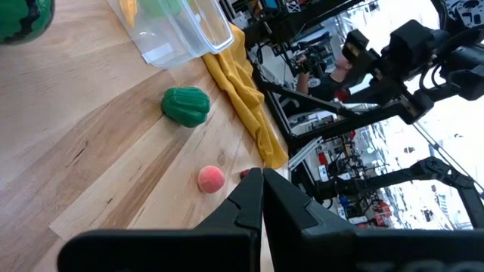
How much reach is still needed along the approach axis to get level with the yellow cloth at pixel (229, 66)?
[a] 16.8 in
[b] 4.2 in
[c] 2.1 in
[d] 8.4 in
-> [a]
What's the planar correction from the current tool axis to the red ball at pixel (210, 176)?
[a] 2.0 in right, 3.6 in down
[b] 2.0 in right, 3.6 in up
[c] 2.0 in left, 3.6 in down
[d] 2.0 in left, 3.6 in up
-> [c]
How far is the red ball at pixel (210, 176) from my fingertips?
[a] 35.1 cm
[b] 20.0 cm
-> [b]
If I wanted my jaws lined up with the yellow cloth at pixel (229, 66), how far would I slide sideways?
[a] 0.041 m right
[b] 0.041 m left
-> [b]
